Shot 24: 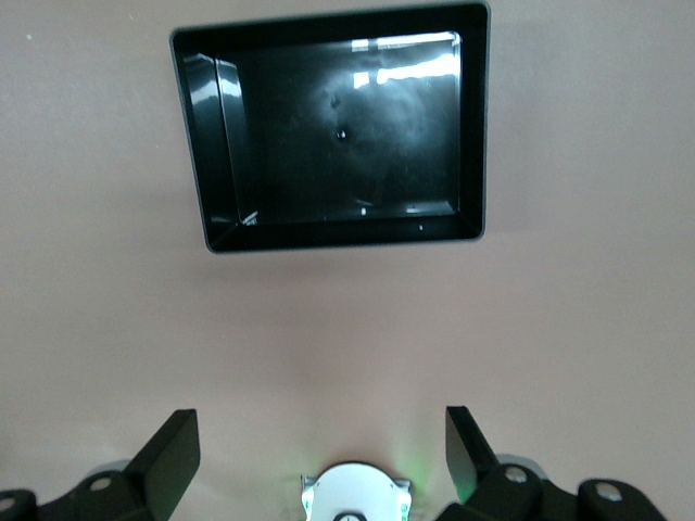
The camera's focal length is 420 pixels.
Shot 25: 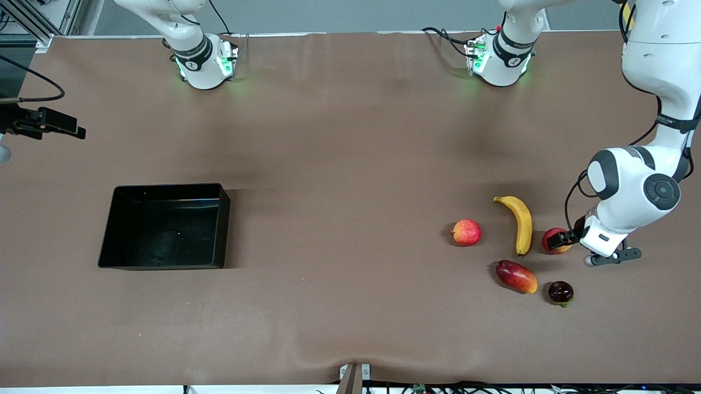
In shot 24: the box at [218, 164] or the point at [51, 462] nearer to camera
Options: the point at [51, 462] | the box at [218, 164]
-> the box at [218, 164]
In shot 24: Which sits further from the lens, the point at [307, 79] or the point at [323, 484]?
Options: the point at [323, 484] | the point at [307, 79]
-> the point at [323, 484]
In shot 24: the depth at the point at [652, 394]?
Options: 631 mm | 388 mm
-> 631 mm
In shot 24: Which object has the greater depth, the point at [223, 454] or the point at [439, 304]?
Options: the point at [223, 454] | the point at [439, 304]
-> the point at [223, 454]
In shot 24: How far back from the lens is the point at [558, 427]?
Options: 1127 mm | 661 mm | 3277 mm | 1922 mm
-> 661 mm
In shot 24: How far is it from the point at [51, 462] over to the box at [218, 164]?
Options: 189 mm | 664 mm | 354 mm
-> 664 mm
